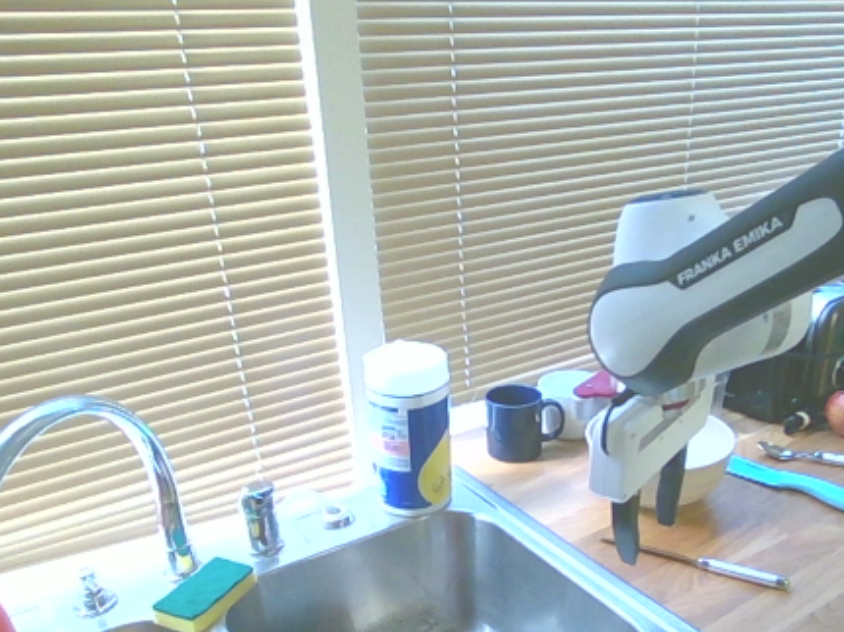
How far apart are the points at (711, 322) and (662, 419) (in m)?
0.23
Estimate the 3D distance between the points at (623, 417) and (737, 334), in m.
0.14
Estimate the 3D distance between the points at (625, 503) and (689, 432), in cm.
11.3
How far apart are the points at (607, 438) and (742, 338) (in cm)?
15.1
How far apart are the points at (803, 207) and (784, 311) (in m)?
0.15
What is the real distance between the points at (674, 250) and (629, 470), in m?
0.19
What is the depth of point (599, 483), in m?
0.68
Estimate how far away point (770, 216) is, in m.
0.45
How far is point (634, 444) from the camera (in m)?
0.68
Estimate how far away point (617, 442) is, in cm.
65.7
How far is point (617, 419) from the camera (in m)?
0.67
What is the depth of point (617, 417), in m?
0.67
